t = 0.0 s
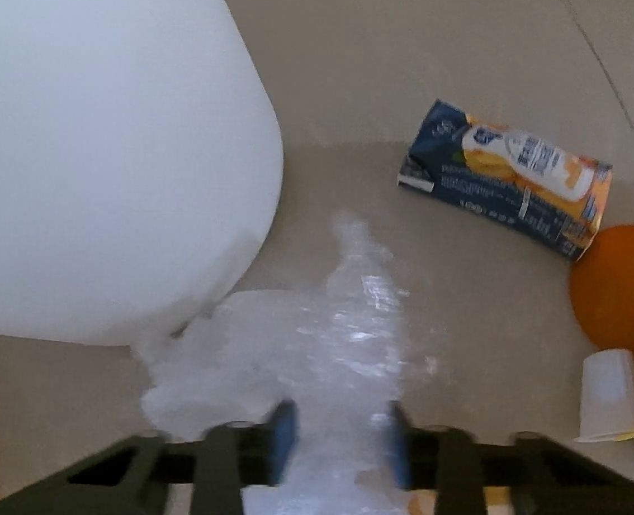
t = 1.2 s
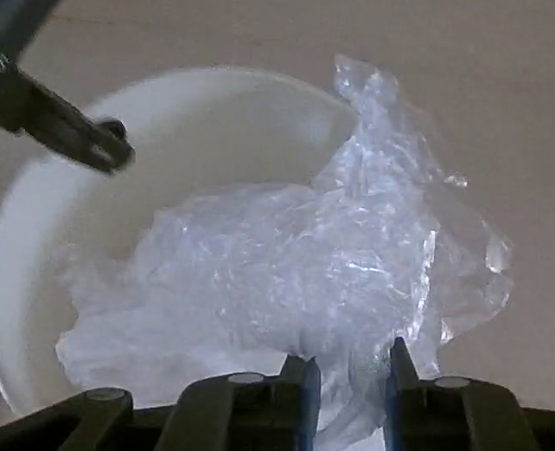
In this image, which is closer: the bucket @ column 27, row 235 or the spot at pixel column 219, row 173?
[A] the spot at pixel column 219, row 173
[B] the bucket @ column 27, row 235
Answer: [B] the bucket @ column 27, row 235
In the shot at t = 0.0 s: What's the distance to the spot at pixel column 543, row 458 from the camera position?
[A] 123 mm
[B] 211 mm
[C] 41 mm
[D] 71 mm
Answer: [D] 71 mm
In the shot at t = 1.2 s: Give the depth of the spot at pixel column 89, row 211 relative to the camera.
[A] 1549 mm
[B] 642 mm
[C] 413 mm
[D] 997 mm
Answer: [C] 413 mm
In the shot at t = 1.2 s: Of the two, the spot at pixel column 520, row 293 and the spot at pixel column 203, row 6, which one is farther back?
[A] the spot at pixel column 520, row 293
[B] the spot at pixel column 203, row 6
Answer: [B] the spot at pixel column 203, row 6
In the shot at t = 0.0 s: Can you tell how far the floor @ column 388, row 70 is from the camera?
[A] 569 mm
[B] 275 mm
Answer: [B] 275 mm
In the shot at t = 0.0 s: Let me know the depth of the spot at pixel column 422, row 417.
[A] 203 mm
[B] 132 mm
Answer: [A] 203 mm
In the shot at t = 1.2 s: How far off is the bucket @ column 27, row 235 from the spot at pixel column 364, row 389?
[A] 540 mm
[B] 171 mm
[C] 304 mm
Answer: [C] 304 mm
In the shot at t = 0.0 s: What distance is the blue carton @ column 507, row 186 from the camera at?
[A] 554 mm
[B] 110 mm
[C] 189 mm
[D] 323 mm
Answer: [C] 189 mm
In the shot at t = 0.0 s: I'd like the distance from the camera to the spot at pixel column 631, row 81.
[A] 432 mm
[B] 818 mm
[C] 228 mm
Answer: [C] 228 mm
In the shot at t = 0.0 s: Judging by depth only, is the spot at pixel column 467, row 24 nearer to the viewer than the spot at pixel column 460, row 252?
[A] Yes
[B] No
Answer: [B] No
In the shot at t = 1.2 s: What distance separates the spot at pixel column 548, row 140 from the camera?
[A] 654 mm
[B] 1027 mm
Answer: [A] 654 mm
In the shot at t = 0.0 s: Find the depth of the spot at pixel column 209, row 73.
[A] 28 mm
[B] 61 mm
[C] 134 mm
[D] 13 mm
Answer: [C] 134 mm
